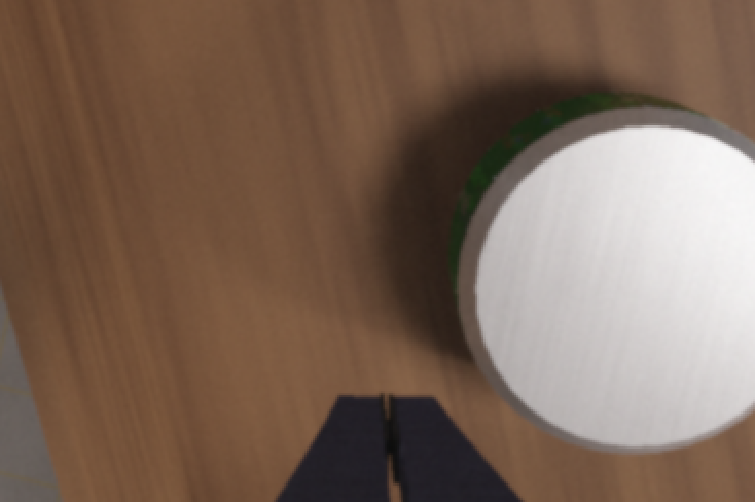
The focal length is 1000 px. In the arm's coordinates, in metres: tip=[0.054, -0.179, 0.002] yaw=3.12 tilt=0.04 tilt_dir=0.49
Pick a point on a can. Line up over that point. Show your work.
Can: pixel (632, 272)
Going straight down, the gripper lands at: (378, 243)
Gap right in the picture: about 0.059 m
Gap up in the picture: about 0.004 m
Picture right, in the arm's axes = (cos(yaw), sin(yaw)) = (cos(3.12), sin(3.12)) = (-1.000, 0.022)
Picture up, in the arm's axes = (-sin(yaw), cos(yaw)) = (-0.022, -1.000)
Move = gap right * picture right + gap up * picture up = 0.059 * (-1.000, 0.022) + 0.004 * (-0.022, -1.000) = (-0.059, -0.003) m
Target = tip + move = (0.054, -0.179) + (-0.059, -0.003) = (-0.005, -0.182) m
Distance to move = sqrt((-0.059)^2 + (-0.003)^2) = 0.059 m
Lined up before moving (within 0.02 m)? 0.059 >= 0.02, so no
